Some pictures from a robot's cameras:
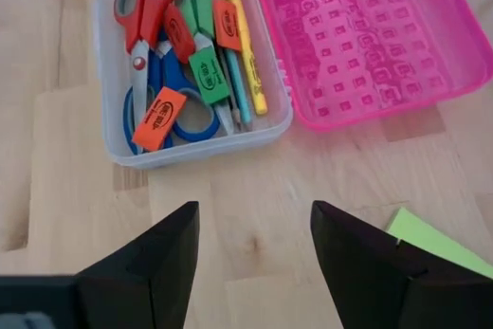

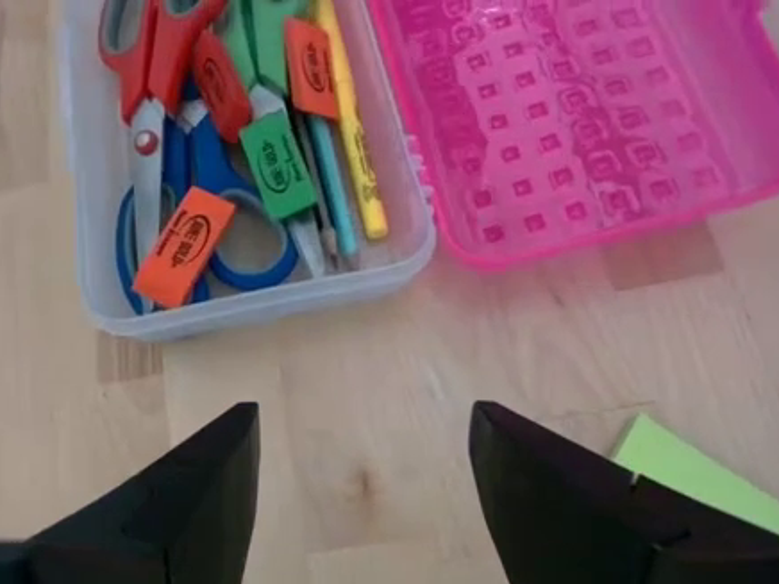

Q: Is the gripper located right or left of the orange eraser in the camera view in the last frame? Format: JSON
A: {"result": "right"}
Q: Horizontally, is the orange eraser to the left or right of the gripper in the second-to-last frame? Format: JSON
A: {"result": "left"}
